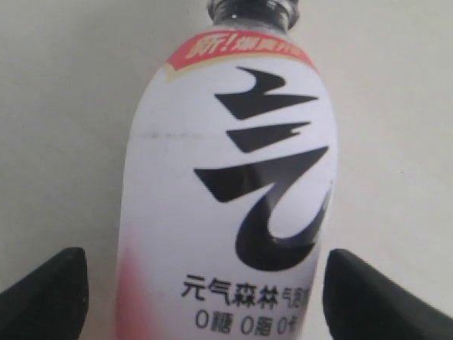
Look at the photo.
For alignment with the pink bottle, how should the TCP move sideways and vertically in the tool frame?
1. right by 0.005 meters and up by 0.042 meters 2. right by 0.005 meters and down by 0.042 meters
1

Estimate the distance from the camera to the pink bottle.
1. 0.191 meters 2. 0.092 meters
2

